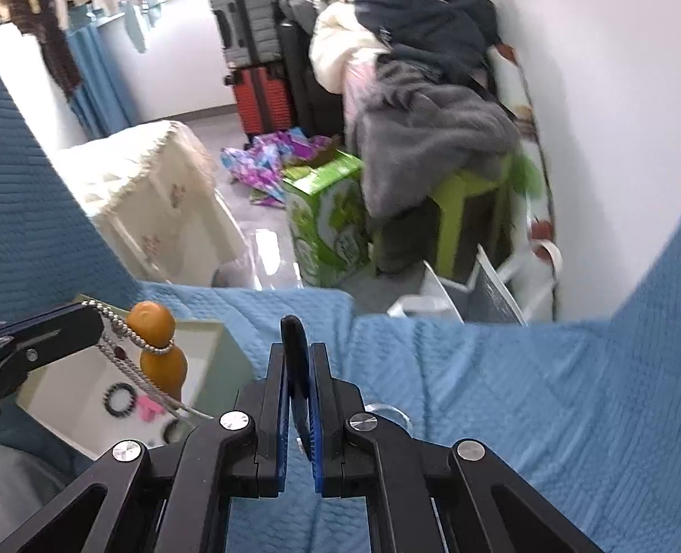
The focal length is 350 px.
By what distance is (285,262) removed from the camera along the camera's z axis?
3.580 feet

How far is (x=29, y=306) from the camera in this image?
0.976ft

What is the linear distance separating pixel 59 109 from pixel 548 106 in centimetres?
249.5

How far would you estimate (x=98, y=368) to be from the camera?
0.388 metres

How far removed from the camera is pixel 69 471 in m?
0.290

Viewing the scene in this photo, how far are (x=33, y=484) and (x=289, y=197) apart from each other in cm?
74.7

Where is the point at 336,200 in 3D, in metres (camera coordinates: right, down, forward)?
(-0.007, -0.175, 0.791)

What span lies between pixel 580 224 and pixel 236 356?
640mm

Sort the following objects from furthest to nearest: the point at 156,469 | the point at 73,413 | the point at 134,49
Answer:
the point at 134,49
the point at 73,413
the point at 156,469

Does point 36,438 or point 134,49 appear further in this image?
point 134,49

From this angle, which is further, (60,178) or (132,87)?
(132,87)

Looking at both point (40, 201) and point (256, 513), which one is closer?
point (256, 513)

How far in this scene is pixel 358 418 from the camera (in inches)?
3.13

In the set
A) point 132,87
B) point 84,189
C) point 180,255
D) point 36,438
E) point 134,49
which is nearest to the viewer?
point 36,438

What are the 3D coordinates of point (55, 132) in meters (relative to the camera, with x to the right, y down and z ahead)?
(-1.764, -0.910, 1.494)

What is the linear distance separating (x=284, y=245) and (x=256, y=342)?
0.747 metres

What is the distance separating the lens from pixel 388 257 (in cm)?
92.3

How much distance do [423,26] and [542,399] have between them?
0.809 metres

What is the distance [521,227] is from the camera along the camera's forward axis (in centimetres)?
67.6

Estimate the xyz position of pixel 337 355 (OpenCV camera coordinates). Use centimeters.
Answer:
(-0.2, 9.1, 39.3)

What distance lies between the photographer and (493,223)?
2.590ft

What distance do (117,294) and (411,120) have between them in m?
0.584

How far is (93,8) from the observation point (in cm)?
96.7
